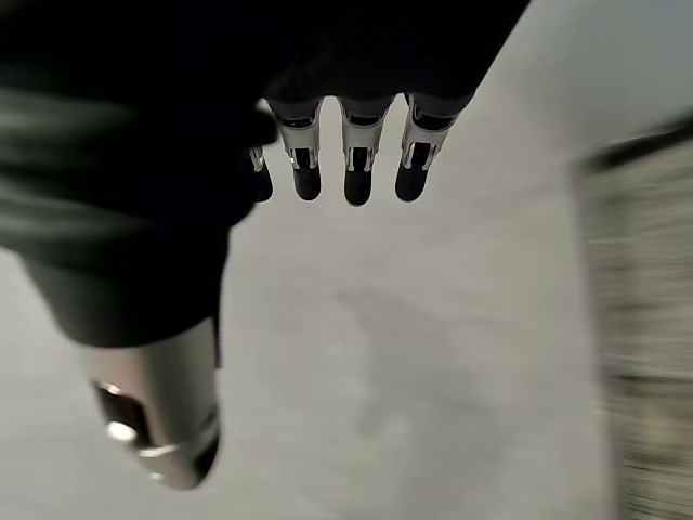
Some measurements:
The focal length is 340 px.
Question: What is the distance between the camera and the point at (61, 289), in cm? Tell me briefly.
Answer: The depth of the point at (61, 289) is 5.7 centimeters.

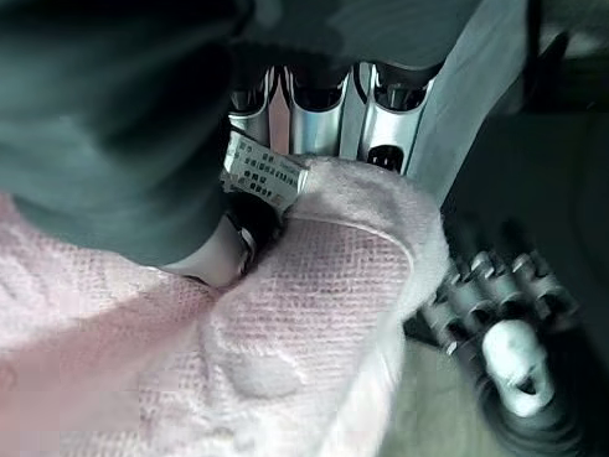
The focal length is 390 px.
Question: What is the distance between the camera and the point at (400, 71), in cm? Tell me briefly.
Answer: The depth of the point at (400, 71) is 9.9 centimeters.

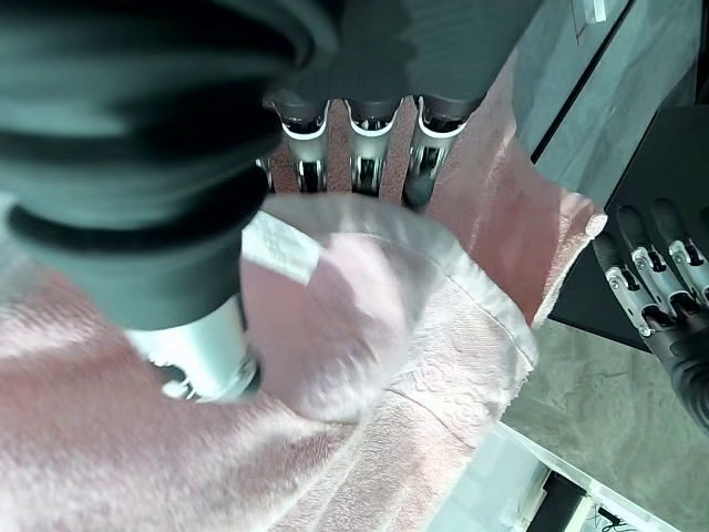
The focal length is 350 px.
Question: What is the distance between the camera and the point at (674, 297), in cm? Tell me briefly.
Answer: The depth of the point at (674, 297) is 23.0 centimeters.

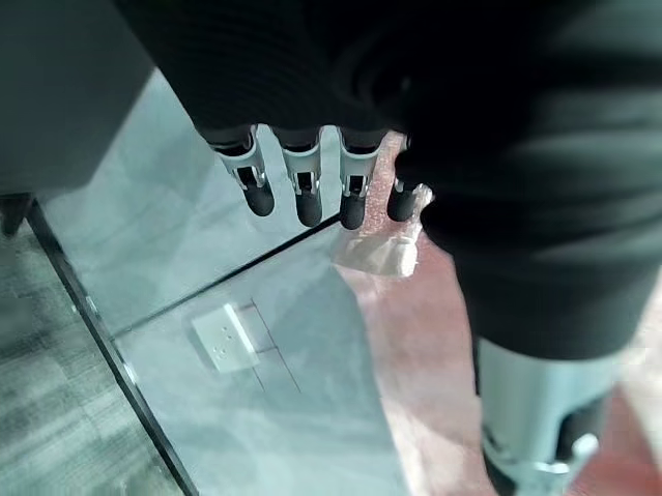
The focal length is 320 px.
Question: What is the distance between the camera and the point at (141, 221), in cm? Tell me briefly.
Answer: The depth of the point at (141, 221) is 48.6 centimeters.

